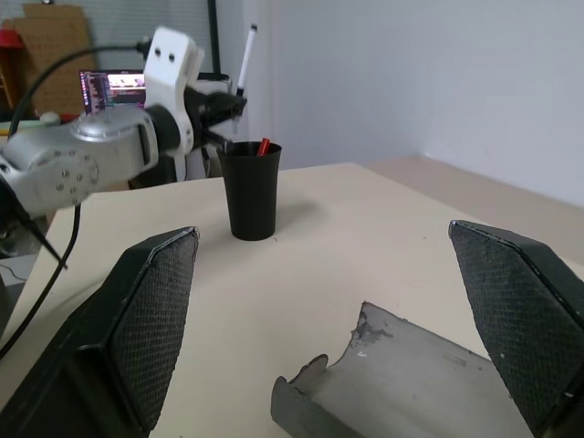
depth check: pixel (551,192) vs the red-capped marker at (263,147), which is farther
Pixel (551,192).
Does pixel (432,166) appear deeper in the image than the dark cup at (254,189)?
Yes.
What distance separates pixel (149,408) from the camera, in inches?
2.6 inches.
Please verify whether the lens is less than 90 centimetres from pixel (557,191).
Yes.
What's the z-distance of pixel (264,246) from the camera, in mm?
447 millimetres.
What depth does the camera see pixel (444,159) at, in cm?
79.8 centimetres.
